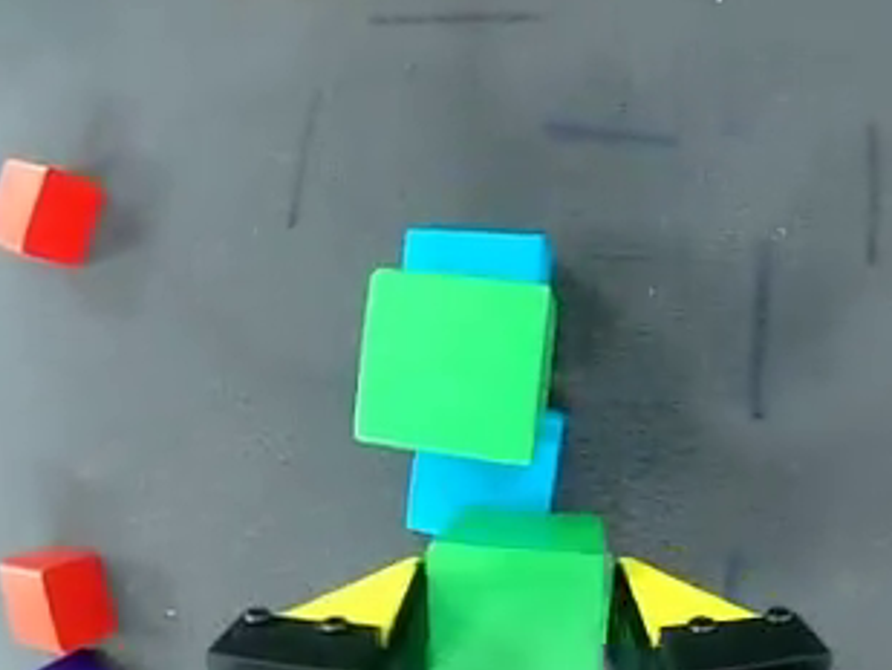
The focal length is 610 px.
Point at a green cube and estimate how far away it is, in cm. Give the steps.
Position in the image: (454, 345)
Opposite edges: (363, 356), (547, 376)
Size in pixels = √((547 - 363)² + (376 - 356)²) = 185 px
Real size ≈ 3.0 cm
Distance from the camera = focal length × real size / size in pixels = 610 × 3.0 / 185 = 9.9 cm
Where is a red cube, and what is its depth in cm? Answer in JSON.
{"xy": [44, 209], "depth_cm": 14.5}
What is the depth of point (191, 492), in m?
0.16
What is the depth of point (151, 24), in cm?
17.3
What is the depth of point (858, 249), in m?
0.15
